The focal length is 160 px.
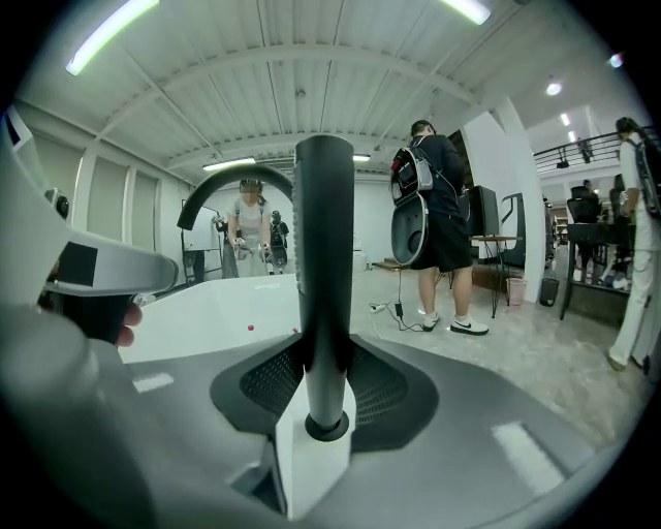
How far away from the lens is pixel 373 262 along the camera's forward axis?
452.2 cm

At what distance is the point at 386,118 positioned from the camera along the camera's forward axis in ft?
6.92

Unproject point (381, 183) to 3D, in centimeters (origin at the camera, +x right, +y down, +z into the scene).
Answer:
(156.1, -228.7, 427.2)

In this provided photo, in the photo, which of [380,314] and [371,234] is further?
[371,234]

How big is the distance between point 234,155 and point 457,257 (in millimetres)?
4097

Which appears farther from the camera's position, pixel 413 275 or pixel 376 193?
pixel 376 193

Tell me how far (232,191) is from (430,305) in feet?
16.68

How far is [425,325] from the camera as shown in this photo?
1.15 metres

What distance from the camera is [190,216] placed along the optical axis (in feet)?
0.63

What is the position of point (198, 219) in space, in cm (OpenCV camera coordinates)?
(-261.2, -80.6, 253.7)

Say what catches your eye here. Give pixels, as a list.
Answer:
- backpack (411, 229)

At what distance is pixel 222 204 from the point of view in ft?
12.67

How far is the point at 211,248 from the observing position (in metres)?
2.98

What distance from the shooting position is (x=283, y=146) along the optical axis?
2640 mm

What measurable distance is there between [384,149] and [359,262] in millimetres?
2722

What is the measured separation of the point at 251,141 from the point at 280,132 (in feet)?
1.93

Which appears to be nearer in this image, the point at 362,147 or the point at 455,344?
the point at 455,344

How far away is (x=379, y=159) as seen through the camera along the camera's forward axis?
135.85 inches
